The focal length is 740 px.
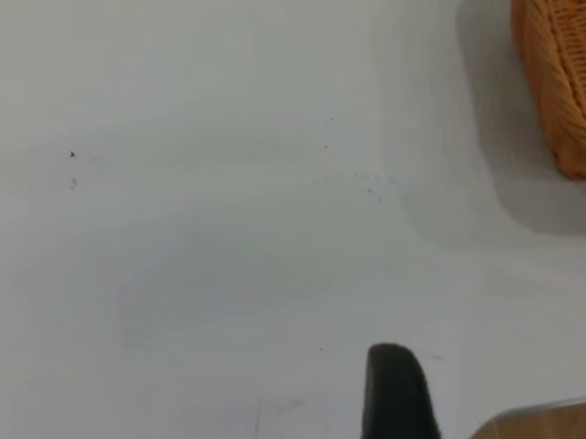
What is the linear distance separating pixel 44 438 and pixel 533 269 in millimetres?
295

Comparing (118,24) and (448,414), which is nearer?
(448,414)

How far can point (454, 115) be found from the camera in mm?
503

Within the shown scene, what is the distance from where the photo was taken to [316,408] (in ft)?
1.322

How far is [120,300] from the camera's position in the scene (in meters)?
0.426

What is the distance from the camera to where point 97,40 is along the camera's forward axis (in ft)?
1.710

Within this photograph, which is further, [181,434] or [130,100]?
[130,100]

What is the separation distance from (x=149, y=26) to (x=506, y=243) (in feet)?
0.944

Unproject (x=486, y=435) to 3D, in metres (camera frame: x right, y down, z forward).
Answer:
(0.103, 0.116, 0.401)

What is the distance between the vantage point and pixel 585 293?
0.446 meters

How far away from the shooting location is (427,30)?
53.9 cm

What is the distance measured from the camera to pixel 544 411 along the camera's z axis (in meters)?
0.410

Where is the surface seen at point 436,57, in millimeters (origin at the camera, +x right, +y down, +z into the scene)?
(100, -114, 527)

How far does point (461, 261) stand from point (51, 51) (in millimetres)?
312

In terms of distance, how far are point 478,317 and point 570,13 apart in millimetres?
233

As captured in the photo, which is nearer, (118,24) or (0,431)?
(0,431)

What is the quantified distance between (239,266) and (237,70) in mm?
150

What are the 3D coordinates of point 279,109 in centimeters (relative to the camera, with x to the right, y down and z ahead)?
(-0.9, -7.4, 49.9)

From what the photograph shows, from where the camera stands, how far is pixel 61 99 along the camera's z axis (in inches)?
19.47

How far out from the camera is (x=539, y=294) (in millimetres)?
444

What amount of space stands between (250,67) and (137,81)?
0.256ft
